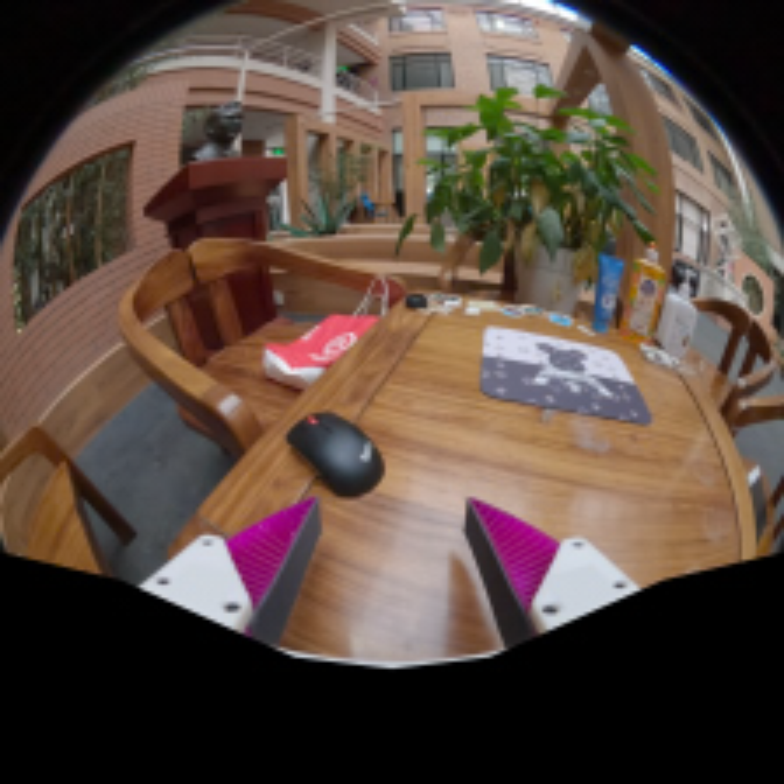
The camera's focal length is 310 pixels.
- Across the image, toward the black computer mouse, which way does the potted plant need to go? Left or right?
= left
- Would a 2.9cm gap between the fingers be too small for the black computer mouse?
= Yes
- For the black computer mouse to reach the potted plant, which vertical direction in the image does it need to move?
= up
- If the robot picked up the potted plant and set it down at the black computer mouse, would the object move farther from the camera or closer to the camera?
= closer
